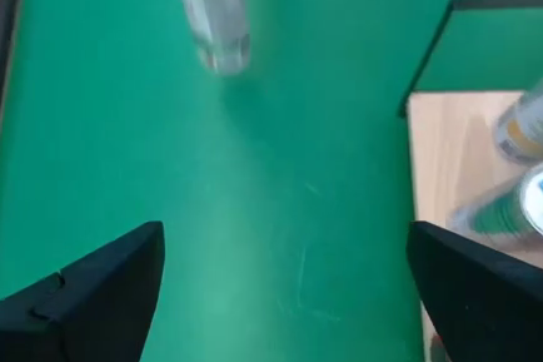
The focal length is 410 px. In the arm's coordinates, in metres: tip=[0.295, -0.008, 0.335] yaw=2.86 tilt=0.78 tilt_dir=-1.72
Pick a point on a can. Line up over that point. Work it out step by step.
Can: pixel (215, 3)
Where the gripper would land: (302, 320)
Offset right in the image: about -0.060 m
Offset up in the image: about 0.249 m
Image right, in the arm's axes = (cos(yaw), sin(yaw)) = (cos(2.86), sin(2.86)) = (-0.961, 0.278)
Image up, in the arm's axes = (-sin(yaw), cos(yaw)) = (-0.278, -0.961)
Move = offset right * image right + offset up * image up = -0.060 * (-0.961, 0.278) + 0.249 * (-0.278, -0.961) = (-0.012, -0.256) m
Target = tip + move = (0.295, -0.008) + (-0.012, -0.256) = (0.283, -0.264) m
Distance to move = sqrt((-0.012)^2 + (-0.256)^2) = 0.256 m
Lined up to begin with (within 0.02 m)? 0.256 >= 0.02, so no
